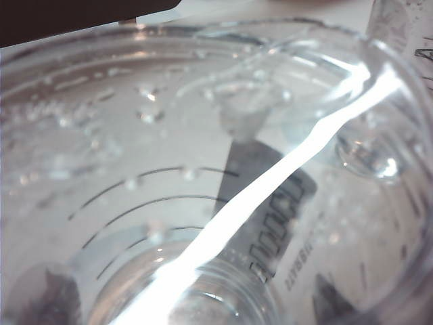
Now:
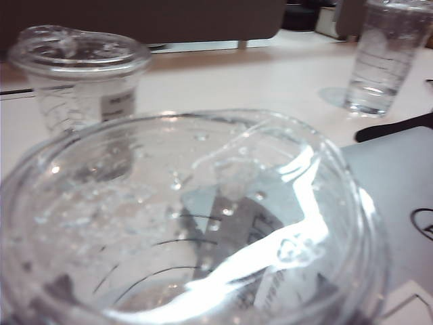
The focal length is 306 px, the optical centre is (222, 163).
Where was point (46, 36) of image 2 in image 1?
out of view
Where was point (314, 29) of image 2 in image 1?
out of view
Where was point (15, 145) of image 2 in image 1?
out of view
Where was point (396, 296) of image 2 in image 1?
out of view
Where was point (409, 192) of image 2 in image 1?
out of view
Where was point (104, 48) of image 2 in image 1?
out of view
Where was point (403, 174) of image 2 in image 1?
out of view
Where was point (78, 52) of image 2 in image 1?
out of view
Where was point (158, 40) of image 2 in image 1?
out of view
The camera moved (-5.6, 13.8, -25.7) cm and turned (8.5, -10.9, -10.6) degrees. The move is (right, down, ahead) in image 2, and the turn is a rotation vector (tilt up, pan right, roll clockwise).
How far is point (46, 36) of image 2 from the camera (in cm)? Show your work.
In image 1: out of view, so can't triangulate
Depth by eye ≈ 23.2 cm
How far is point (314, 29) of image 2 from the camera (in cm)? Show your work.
In image 1: out of view, so can't triangulate
Depth by eye ≈ 98.0 cm
